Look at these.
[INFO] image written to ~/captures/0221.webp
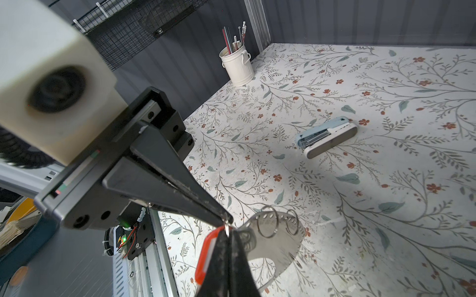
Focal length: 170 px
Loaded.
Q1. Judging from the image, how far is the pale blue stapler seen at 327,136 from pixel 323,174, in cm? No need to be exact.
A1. 7 cm.

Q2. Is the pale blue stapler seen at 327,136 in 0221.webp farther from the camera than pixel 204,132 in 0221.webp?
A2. No.

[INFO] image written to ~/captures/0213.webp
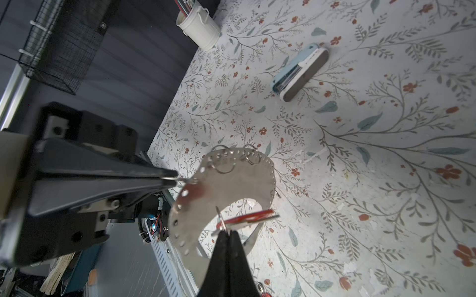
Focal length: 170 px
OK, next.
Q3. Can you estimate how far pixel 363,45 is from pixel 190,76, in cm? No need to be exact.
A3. 52 cm.

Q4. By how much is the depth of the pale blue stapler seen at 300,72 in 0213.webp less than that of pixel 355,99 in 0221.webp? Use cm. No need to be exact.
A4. 7 cm.

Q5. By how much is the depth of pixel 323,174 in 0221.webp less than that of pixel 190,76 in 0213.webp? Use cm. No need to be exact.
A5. 32 cm.

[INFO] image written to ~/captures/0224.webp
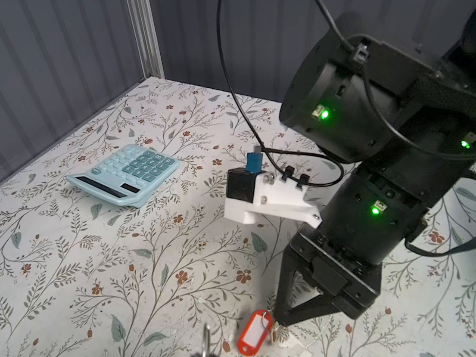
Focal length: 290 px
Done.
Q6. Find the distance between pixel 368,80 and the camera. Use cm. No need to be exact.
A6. 18 cm.

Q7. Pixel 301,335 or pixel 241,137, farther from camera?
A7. Pixel 241,137.

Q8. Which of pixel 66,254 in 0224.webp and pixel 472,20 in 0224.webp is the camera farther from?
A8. Pixel 66,254 in 0224.webp.

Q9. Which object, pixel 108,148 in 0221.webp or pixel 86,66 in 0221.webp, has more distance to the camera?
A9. Pixel 108,148 in 0221.webp.

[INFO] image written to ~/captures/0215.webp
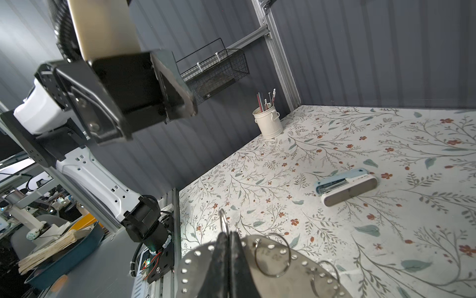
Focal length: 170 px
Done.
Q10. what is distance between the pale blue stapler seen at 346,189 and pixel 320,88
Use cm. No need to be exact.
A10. 53 cm.

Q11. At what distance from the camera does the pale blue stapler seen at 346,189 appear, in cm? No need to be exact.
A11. 32 cm.

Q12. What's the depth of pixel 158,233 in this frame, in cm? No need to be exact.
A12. 46 cm.

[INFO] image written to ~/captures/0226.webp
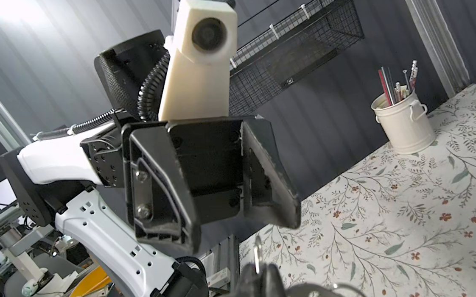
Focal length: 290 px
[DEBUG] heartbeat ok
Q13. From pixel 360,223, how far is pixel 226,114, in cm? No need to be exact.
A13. 43 cm.

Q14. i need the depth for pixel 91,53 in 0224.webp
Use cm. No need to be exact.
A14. 63 cm.

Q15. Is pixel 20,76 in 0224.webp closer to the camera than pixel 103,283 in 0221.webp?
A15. No.

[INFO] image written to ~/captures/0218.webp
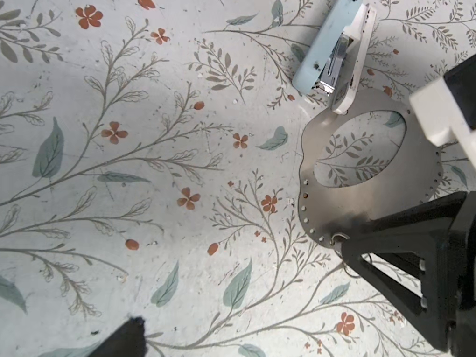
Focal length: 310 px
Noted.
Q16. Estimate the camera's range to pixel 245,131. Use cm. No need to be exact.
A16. 25 cm.

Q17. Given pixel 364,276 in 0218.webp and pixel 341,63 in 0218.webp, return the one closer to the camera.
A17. Pixel 364,276 in 0218.webp.

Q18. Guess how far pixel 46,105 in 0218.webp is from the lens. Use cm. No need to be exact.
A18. 22 cm.

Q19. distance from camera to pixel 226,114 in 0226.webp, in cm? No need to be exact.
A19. 22 cm.

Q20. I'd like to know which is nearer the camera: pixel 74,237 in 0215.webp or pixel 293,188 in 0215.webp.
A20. Pixel 293,188 in 0215.webp.

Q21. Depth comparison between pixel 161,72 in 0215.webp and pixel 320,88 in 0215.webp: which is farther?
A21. Pixel 320,88 in 0215.webp.

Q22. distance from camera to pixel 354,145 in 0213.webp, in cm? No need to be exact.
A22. 24 cm.

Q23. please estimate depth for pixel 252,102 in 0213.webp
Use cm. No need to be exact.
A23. 39 cm.

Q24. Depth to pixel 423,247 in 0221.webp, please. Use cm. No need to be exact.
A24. 21 cm.

